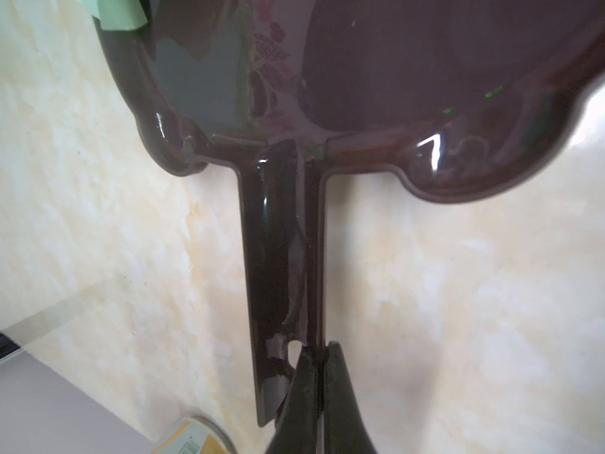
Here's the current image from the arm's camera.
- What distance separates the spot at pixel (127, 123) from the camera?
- 5.6 inches
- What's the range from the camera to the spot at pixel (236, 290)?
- 5.7 inches
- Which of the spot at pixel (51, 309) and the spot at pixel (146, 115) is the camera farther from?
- the spot at pixel (51, 309)
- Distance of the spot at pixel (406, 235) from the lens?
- 3.6 inches
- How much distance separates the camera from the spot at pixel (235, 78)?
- 3.2 inches
